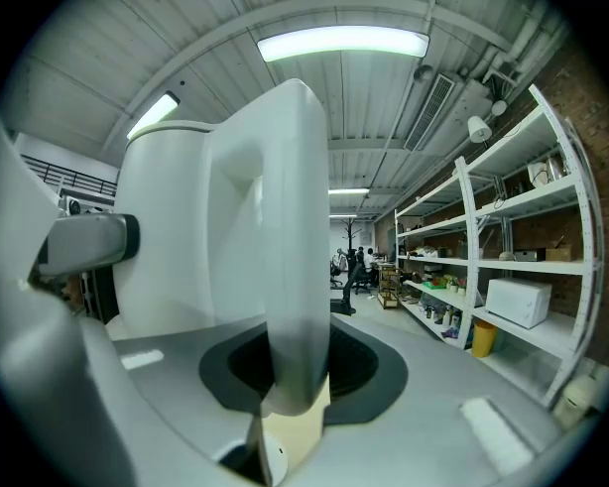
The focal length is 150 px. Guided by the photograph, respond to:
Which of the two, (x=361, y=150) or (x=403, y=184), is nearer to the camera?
(x=361, y=150)

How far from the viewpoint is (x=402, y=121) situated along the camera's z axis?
1.516 meters

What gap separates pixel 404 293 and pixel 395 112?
9.657 feet

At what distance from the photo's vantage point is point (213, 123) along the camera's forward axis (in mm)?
1669

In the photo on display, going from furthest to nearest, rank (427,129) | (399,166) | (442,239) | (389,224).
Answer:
(389,224) > (399,166) > (442,239) > (427,129)

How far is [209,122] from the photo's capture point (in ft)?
5.345

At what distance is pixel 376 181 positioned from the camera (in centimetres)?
343.0

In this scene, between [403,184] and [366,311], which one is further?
[403,184]

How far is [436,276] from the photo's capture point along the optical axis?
1.966m

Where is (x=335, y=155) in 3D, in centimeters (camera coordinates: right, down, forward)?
(58.6, -167.7, 257.6)

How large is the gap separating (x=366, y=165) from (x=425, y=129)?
1.537m

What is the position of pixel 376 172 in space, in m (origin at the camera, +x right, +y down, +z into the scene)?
(1.507, -1.507, 2.800)

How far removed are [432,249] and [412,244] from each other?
121.4 cm

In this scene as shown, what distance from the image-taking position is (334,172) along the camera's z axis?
3.206m

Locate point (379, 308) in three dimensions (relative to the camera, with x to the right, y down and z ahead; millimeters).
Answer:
(1418, 1251, 2546)

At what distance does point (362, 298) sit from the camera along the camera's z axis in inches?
129.26

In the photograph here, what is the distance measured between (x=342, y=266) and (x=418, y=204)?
2861mm

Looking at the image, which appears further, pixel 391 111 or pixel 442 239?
pixel 442 239

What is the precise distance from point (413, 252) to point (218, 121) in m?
3.708

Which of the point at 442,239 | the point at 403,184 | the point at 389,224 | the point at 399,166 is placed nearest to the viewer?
the point at 442,239

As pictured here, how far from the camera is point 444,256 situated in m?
1.426

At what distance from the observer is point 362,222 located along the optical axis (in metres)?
4.729

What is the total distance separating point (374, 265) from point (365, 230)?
123.9 centimetres
